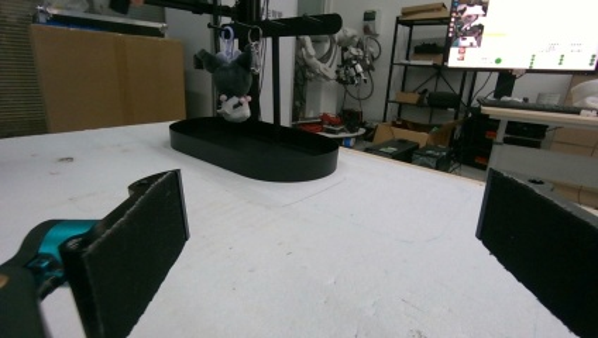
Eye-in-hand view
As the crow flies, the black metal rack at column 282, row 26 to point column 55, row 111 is 1.7m.
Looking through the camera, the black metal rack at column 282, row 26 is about 0.4m away.
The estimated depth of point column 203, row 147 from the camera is 0.4m.
